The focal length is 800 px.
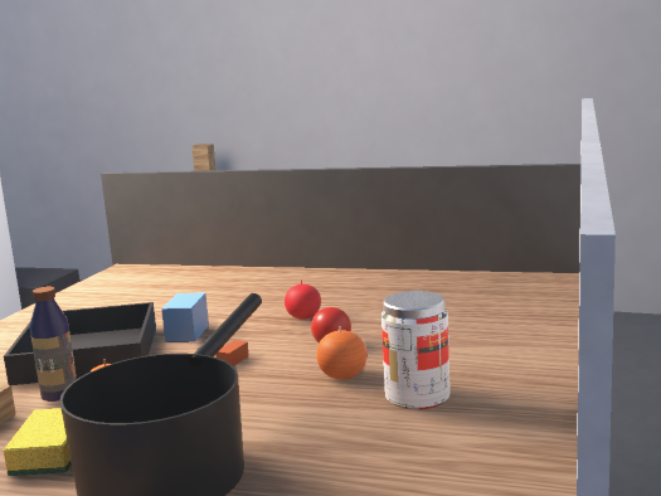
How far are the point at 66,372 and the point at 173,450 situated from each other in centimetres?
40.8

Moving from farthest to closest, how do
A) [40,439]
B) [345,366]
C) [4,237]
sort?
1. [4,237]
2. [345,366]
3. [40,439]

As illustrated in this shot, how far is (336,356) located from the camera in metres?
1.15

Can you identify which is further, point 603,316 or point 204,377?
point 204,377

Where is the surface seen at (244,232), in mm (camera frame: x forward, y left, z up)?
(1852, 198, 36)

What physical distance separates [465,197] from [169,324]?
68.0cm

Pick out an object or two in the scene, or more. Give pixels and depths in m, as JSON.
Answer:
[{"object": "block", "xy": [233, 351], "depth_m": 1.262}, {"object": "sponge", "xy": [39, 446], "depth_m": 0.956}]

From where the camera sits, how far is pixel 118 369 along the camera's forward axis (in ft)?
3.25

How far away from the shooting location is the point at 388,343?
106.6 cm

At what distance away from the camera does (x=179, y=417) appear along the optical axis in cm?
82.9

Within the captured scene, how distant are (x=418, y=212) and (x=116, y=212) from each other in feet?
2.44

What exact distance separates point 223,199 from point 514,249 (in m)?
0.67

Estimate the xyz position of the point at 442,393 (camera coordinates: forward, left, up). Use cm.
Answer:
(107.3, -15.1, -19.5)

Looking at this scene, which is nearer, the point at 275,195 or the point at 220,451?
the point at 220,451

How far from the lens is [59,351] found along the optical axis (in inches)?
45.74

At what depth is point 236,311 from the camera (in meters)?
1.10

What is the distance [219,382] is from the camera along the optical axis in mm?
987

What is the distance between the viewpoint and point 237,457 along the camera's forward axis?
910 millimetres
